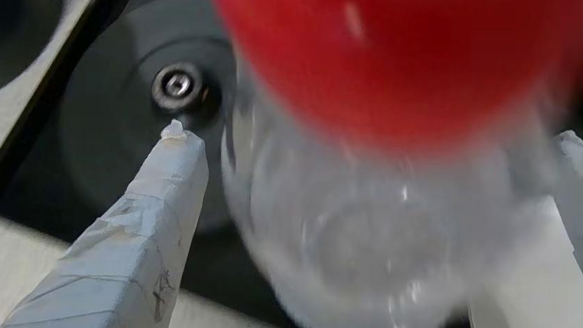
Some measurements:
Between the point at column 6, row 204 and the point at column 473, row 307, the nearer to the camera turns out to be the point at column 473, row 307.
The Euclidean distance from the point at column 57, row 100 to the point at column 22, row 47 measures 4.1 cm.
The distance from the camera to the point at column 35, row 263 is 21.1 cm.
